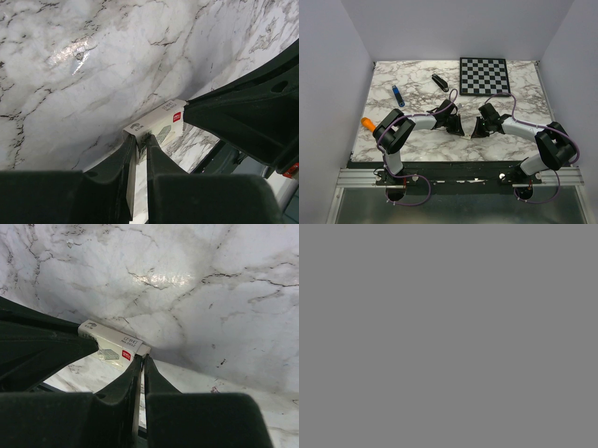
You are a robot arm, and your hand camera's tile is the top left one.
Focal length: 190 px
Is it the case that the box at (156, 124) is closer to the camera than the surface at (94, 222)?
No
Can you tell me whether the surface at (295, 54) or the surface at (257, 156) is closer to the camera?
The surface at (295, 54)
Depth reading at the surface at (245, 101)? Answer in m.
0.128m
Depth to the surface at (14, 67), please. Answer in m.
0.085m
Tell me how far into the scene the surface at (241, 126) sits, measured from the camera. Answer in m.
0.145m
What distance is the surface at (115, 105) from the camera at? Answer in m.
0.132m
